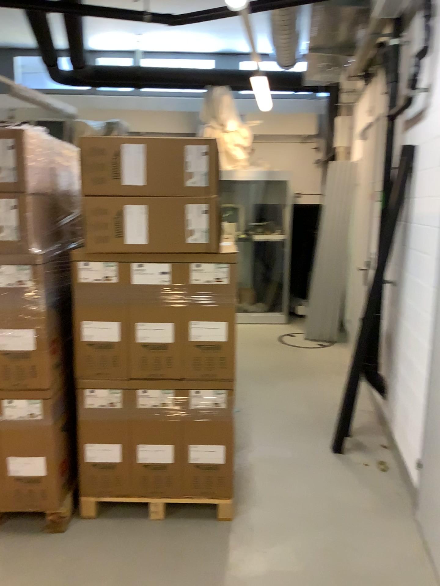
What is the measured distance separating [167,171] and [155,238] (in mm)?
302

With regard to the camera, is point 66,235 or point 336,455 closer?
point 66,235

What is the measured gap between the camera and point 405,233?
3166 mm

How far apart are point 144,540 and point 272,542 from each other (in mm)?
613

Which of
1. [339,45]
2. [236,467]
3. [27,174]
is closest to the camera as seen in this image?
[27,174]

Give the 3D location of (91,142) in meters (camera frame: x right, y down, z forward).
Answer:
(-0.57, -0.65, 2.17)

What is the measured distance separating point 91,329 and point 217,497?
1.06 m

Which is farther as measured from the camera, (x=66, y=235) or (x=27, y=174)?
(x=66, y=235)

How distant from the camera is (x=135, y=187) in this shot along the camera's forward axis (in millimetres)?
2191

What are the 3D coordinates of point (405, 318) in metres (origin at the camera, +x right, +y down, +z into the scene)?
(1.12, 0.19, 2.93)

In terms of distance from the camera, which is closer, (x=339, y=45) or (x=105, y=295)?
(x=105, y=295)

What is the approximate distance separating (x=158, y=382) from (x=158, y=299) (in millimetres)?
408

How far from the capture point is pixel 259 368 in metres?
4.68

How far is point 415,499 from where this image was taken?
2.62m

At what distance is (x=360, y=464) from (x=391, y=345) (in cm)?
83

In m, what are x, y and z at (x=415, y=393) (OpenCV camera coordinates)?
(1.07, 0.59, 2.67)

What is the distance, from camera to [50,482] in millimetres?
2336

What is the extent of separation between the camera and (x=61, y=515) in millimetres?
2416

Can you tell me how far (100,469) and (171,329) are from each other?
819 mm

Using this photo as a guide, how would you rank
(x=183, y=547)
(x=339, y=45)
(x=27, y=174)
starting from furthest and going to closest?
1. (x=339, y=45)
2. (x=183, y=547)
3. (x=27, y=174)

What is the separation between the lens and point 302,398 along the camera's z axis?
3.97 m

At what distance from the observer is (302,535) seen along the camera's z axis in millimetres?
2371

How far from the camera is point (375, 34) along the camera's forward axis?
3227 mm
